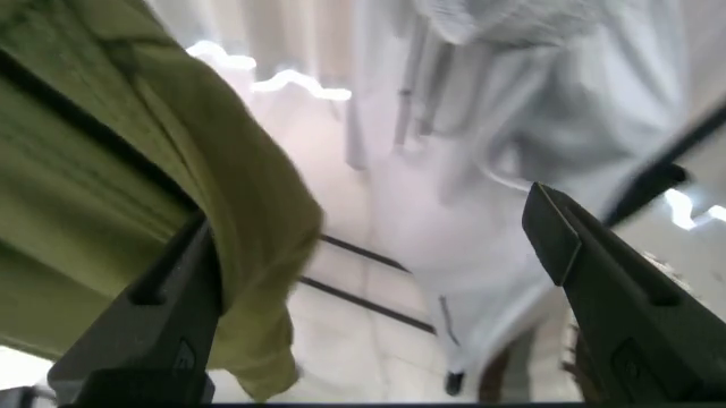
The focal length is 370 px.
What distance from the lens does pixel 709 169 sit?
3.459ft

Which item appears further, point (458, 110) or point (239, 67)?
point (239, 67)

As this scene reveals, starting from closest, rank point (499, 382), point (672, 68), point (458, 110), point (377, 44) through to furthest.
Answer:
point (672, 68) < point (458, 110) < point (377, 44) < point (499, 382)

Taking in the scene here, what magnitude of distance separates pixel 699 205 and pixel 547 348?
97.8 centimetres

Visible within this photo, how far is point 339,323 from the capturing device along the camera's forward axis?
3.326ft

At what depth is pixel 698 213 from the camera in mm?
1204

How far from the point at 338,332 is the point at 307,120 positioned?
2.485ft

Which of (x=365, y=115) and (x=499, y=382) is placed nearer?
(x=365, y=115)

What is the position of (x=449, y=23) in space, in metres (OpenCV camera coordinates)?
(0.071, -0.142, 0.291)

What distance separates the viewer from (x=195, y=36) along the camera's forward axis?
1.420 m

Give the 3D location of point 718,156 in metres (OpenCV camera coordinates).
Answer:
(1.002, -0.124, 1.012)

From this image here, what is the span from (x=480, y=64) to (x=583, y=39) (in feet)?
0.315

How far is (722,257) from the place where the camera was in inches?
46.64

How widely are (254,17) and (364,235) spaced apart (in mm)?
806

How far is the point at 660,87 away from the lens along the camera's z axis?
208 millimetres

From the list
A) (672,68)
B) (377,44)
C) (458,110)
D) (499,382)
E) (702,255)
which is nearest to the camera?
(672,68)

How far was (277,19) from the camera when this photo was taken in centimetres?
125.2

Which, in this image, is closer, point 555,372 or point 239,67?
point 555,372

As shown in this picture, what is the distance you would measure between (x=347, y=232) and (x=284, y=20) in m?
0.761

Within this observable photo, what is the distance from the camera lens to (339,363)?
0.964 m

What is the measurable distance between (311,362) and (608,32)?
955 millimetres

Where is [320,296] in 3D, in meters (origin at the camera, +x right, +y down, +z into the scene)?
(-0.116, 0.270, 1.045)

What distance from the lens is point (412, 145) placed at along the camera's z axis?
0.509 metres
